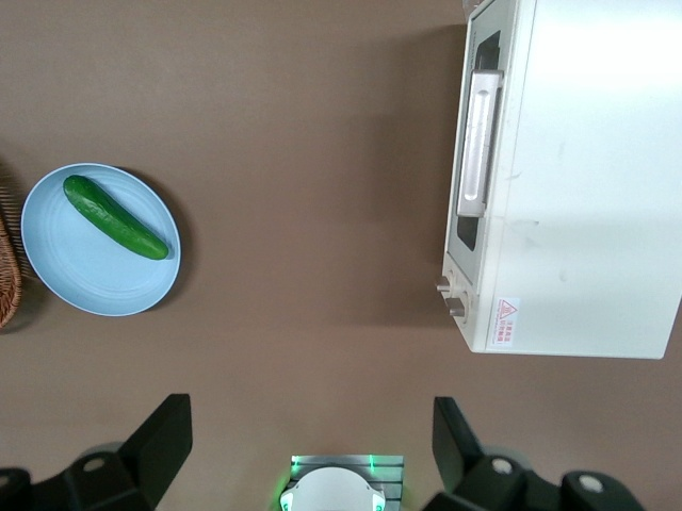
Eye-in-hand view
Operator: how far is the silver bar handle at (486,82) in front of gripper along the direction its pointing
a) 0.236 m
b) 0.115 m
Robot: a) 0.236 m
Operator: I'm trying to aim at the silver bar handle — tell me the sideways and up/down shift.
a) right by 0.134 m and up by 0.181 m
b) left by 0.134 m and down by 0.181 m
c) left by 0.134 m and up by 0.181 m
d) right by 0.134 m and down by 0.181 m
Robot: a) right by 0.134 m and up by 0.181 m
